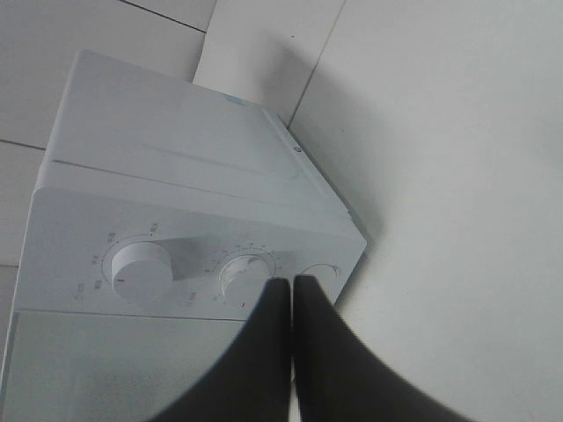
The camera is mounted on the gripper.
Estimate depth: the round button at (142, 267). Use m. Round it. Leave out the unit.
0.28

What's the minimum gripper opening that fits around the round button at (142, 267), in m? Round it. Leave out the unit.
0.04

